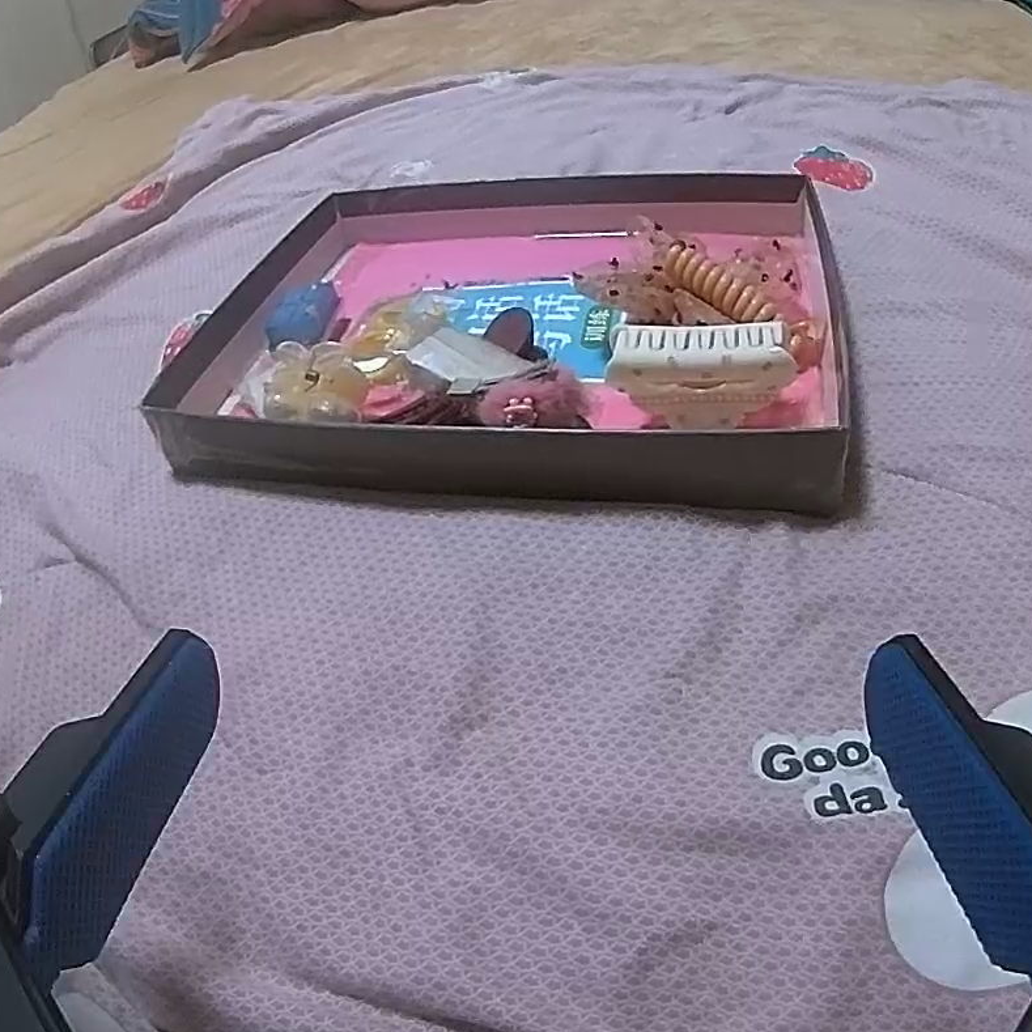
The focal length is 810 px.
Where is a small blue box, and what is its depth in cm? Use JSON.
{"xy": [300, 313], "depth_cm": 39.9}
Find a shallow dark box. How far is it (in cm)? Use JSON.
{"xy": [496, 466], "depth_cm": 30.0}
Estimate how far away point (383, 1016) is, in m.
0.17
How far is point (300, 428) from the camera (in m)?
0.31
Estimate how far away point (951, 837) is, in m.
0.08
